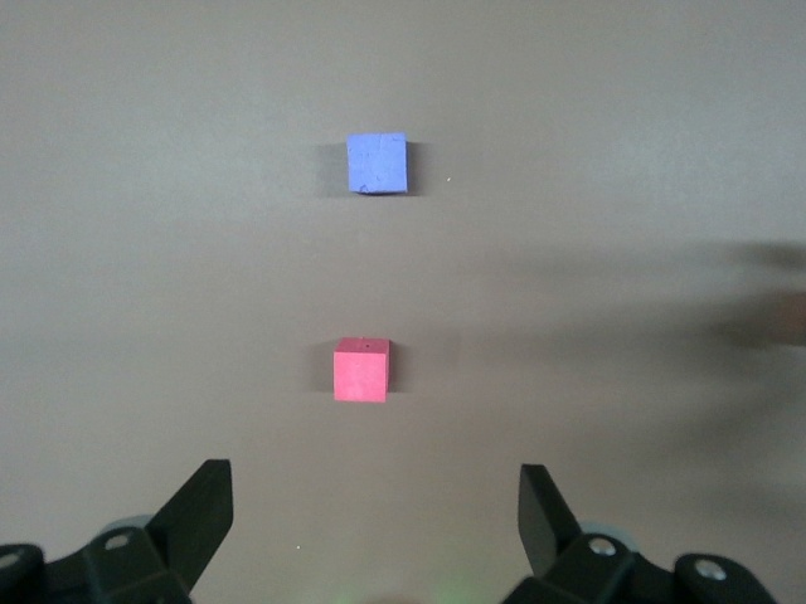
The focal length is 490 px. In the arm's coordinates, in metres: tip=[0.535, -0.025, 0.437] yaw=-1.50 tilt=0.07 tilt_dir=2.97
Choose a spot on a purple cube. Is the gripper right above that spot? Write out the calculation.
Purple cube: at (378, 165)
Going straight down, the gripper lands at: (405, 300)
Error right in the image: about -0.024 m
Error up in the image: about 0.154 m
Image right, in the arm's axes = (cos(yaw), sin(yaw)) = (cos(-1.50), sin(-1.50)) = (0.071, -0.997)
Image up, in the arm's axes = (-sin(yaw), cos(yaw)) = (0.997, 0.071)
Move = error right * image right + error up * image up = -0.024 * (0.071, -0.997) + 0.154 * (0.997, 0.071) = (0.152, 0.035) m
Goal = tip + move = (0.535, -0.025) + (0.152, 0.035) = (0.687, 0.010) m
Distance to move = sqrt(0.152^2 + 0.035^2) = 0.156 m
Lined up (within 0.02 m)? 0.156 >= 0.02, so no
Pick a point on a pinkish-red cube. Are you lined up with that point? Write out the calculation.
Pinkish-red cube: at (362, 370)
Going straight down, the gripper lands at: (405, 300)
Error right in the image: about -0.050 m
Error up in the image: about -0.072 m
Image right, in the arm's axes = (cos(yaw), sin(yaw)) = (cos(-1.50), sin(-1.50)) = (0.071, -0.997)
Image up, in the arm's axes = (-sin(yaw), cos(yaw)) = (0.997, 0.071)
Move = error right * image right + error up * image up = -0.050 * (0.071, -0.997) + (-0.072) * (0.997, 0.071) = (-0.075, 0.045) m
Goal = tip + move = (0.535, -0.025) + (-0.075, 0.045) = (0.460, 0.020) m
Distance to move = sqrt((-0.075)^2 + 0.045^2) = 0.087 m
Lined up (within 0.02 m)? 0.087 >= 0.02, so no
